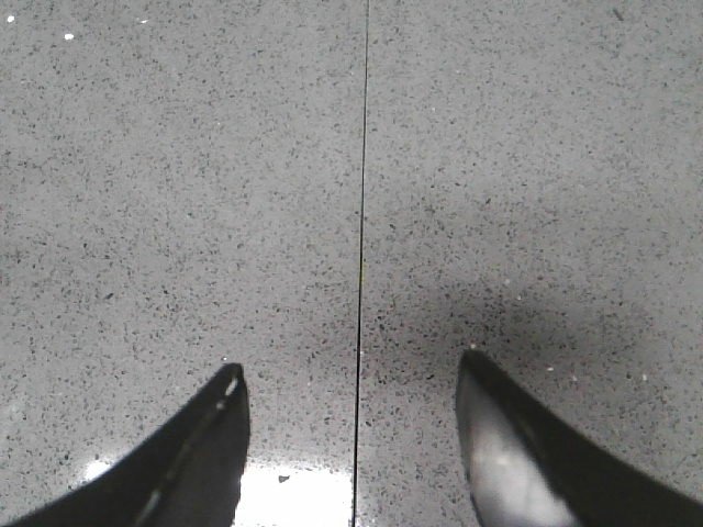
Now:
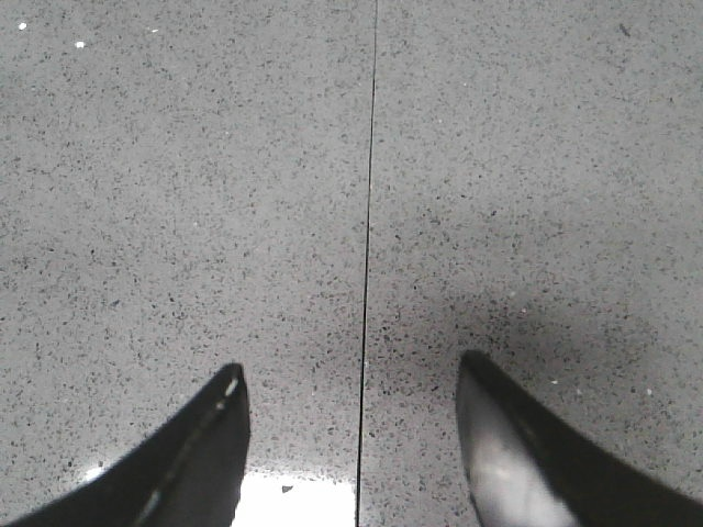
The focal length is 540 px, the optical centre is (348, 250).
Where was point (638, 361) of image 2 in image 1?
[634, 347]
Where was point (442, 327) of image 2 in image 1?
[437, 316]
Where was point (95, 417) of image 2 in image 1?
[90, 410]
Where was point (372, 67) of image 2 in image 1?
[365, 55]
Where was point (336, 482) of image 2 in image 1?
[333, 471]
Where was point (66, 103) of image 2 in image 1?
[56, 96]
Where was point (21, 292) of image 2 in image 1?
[14, 286]
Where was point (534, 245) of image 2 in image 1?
[529, 232]
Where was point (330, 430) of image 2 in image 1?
[326, 420]
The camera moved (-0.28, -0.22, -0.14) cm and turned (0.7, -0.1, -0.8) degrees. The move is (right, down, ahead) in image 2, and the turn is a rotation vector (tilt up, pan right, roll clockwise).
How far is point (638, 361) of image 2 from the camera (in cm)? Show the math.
In image 1: (634, 347)
Lens distortion: small
Without the rotation = (634, 347) rotated by (-0.7, 0.1, 0.8) degrees = (634, 358)
Disparity in x = 634 - 638 = -4 px, too small to triangulate
Estimated depth ~ 31.7 cm
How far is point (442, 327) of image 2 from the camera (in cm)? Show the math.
In image 1: (437, 316)
Lens distortion: small
Without the rotation = (437, 316) rotated by (-0.7, 0.1, 0.8) degrees = (437, 324)
Disparity in x = 437 - 442 = -5 px, too small to triangulate
Estimated depth ~ 32.5 cm
